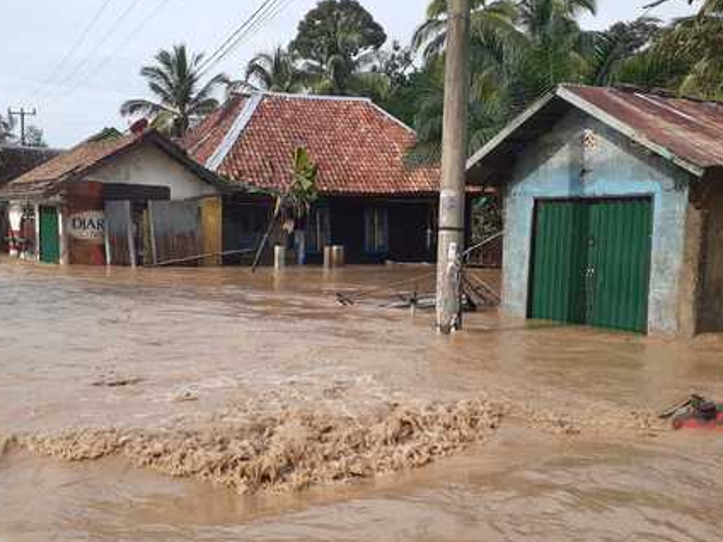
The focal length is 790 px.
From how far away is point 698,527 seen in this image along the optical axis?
3.89 m

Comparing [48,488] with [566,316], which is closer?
[48,488]

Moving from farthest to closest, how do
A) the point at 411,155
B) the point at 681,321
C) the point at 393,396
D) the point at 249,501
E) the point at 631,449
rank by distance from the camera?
the point at 411,155 > the point at 681,321 > the point at 393,396 > the point at 631,449 > the point at 249,501

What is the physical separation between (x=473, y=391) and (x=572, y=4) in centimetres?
2190

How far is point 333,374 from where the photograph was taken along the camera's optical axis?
292 inches

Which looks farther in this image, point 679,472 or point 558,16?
point 558,16

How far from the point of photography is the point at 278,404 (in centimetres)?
600

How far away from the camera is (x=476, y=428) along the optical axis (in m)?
5.55

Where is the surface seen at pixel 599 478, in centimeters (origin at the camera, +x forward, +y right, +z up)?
(459, 138, -120)

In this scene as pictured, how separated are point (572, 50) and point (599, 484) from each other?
17.1 metres

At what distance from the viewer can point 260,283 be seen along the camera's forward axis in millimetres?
18474

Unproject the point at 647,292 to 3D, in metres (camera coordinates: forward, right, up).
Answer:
(10.28, 3.72, -0.28)

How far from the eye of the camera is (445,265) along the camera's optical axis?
1015 cm

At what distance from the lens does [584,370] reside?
26.4 feet

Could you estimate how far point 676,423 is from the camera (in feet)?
18.7

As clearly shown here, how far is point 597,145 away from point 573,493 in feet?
24.8

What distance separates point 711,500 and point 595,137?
7554 mm

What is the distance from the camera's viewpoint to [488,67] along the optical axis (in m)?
21.0

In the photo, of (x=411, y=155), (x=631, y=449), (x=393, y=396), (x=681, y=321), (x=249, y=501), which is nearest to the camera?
(x=249, y=501)

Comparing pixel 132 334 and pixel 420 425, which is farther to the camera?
pixel 132 334

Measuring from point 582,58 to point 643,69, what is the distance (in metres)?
2.21

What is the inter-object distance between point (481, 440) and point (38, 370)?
438cm

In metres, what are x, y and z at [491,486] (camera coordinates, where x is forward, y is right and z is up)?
(4.47, 0.74, -1.22)
